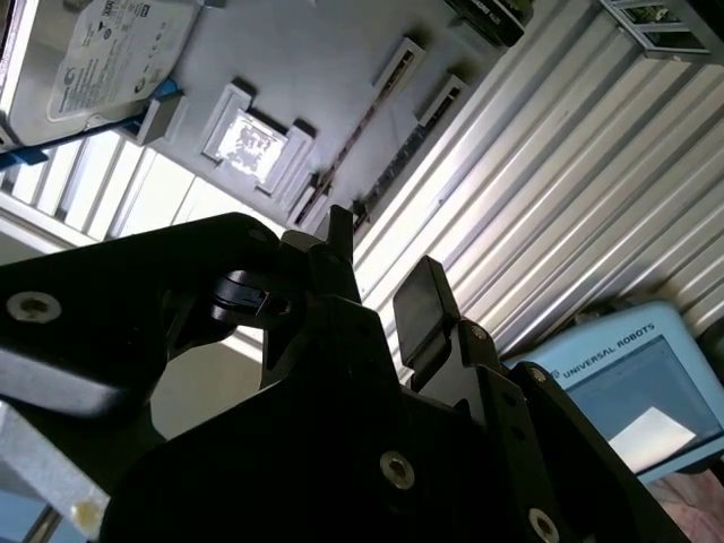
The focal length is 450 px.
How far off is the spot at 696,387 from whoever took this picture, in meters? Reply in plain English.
The range from the camera to the spot at 696,387 is 0.384 m.
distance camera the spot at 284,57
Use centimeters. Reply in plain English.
Relative to the camera, the spot at 284,57 sits at a depth of 28.6 cm.
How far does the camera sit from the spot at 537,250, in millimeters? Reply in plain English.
Seen from the camera, the spot at 537,250 lies at a depth of 358 mm.
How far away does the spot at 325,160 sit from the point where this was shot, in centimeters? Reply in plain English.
The camera sees the spot at 325,160 at a depth of 31.7 cm.
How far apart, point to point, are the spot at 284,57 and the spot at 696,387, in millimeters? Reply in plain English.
Between the spot at 284,57 and the spot at 696,387, the distance is 427 mm.
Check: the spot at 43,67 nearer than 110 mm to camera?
nope
